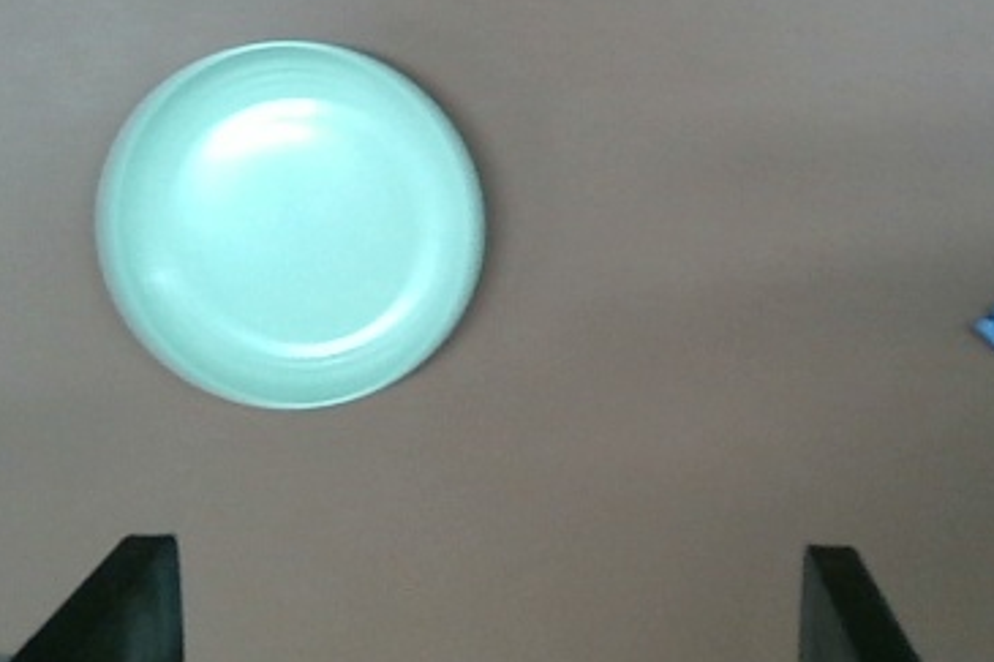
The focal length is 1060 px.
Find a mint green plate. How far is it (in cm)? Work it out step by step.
Location: (287, 200)
Edge pixels: (99, 224), (483, 224)
Span in pixels = 483 - 99 = 384 px
Real span ≈ 20.4 cm
Depth = focal length * real span / span in pixels = 1060 * 20.4 / 384 = 56.3 cm
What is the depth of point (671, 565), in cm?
62.7
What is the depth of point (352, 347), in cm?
59.2
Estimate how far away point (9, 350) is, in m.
0.591
